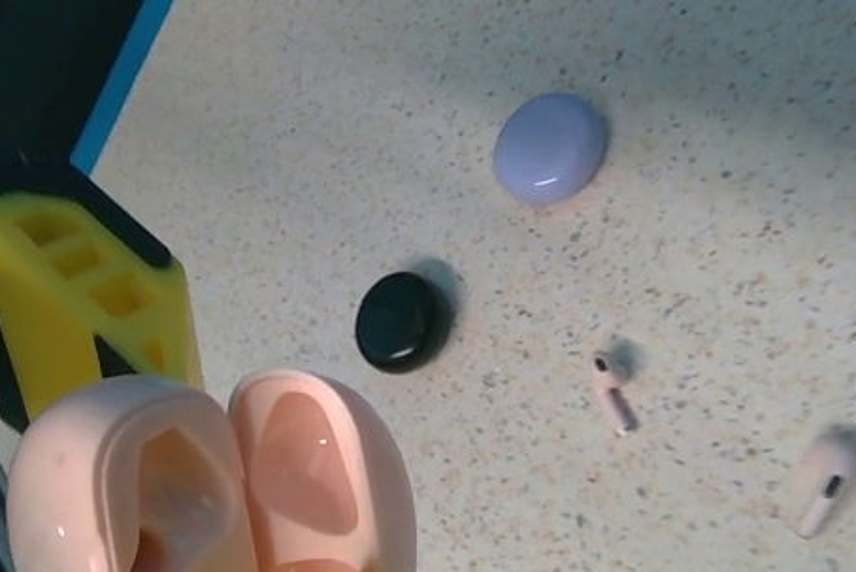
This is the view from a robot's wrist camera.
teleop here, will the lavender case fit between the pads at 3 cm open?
No.
